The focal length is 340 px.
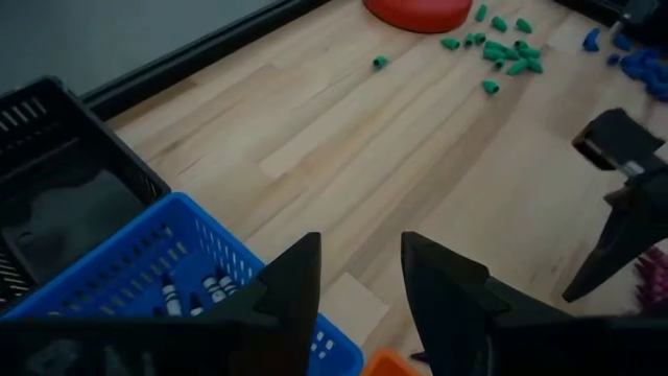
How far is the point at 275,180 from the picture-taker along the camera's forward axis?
0.29 m

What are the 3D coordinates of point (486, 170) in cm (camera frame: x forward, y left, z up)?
(32.1, -14.4, 1.9)

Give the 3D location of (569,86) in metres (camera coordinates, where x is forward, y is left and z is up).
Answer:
(0.404, -0.282, 0.127)

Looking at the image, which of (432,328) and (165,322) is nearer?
(165,322)

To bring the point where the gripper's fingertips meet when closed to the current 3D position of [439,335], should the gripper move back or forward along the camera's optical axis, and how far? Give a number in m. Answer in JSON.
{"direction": "back", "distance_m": 0.032}

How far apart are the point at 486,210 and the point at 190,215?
24.1cm

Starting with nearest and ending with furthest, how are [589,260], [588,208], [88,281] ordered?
[88,281] < [589,260] < [588,208]

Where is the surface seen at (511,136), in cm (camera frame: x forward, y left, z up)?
(34.9, -18.3, 5.7)

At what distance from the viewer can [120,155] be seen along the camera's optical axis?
240 mm

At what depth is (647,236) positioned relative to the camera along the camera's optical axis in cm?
19.3

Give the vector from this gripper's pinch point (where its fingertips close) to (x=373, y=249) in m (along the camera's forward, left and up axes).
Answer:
(0.158, -0.019, -0.027)

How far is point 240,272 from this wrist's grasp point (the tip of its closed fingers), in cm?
13.5

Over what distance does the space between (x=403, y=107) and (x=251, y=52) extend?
18.1 centimetres

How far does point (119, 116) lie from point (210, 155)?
97 millimetres

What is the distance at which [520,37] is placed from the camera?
0.45 metres

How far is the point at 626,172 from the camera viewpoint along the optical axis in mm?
197

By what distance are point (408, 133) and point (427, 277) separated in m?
0.27

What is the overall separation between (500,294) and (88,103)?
34.4 centimetres

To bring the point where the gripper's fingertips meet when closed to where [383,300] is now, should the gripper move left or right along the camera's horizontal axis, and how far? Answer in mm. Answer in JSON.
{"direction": "right", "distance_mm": 25}

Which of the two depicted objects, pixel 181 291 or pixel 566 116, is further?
pixel 566 116

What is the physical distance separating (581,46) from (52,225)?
62.1cm

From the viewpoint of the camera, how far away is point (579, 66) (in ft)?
1.40

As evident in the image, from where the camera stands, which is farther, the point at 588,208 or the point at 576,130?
the point at 576,130

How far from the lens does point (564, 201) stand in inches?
12.25

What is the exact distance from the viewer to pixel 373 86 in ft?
1.21

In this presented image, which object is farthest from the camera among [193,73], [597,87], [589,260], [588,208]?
[597,87]

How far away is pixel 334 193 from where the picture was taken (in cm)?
29.1
